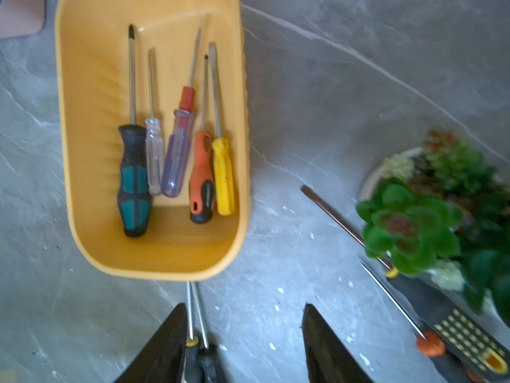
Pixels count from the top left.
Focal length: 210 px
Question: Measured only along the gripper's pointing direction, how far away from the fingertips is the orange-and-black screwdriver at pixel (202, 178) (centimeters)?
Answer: Around 13.2cm forward.

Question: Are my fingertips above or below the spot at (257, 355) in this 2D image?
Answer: In the 2D image, the fingertips are above the spot at (257, 355).

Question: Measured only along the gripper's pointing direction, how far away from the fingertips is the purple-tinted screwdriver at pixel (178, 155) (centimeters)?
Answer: Around 15.3cm forward.

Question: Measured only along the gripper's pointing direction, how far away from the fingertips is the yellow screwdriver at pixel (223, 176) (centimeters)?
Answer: Around 13.3cm forward.

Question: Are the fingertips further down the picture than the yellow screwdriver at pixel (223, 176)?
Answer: Yes.

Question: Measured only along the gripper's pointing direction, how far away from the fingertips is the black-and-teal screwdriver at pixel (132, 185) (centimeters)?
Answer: Around 13.9cm forward.

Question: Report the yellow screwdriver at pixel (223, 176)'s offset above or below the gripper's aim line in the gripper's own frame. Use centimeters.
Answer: Around 0.6cm up, I think.

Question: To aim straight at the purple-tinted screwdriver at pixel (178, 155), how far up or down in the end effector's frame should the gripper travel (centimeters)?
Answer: Offset is 1.9cm up.

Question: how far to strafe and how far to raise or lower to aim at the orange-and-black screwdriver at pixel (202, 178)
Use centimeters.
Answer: Slide 3.5cm left and 0.3cm up.

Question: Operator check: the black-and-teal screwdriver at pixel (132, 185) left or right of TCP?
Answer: From what I can see, left.

